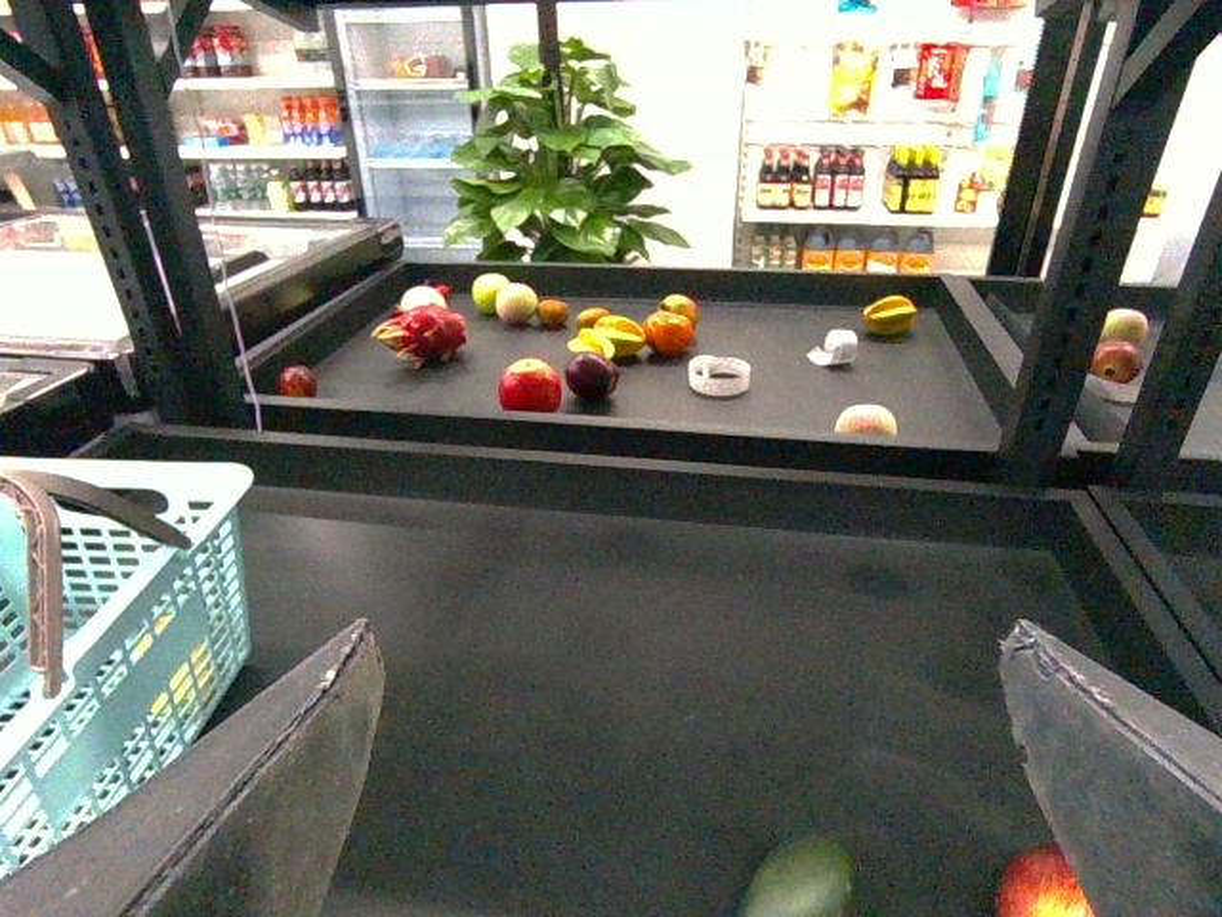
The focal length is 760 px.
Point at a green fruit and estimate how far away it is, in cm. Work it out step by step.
Pixel: (802, 879)
Opposite edges: (755, 875), (852, 875)
Span in the image = 852 − 755 = 97 px
True span ≈ 6.1 cm
Depth = focal length × true span ÷ span in the image = 760 × 6.1 ÷ 97 = 47.8 cm
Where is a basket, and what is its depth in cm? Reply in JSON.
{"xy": [113, 631], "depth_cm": 47.9}
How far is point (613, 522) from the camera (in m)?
0.884
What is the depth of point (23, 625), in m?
0.601
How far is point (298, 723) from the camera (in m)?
0.077
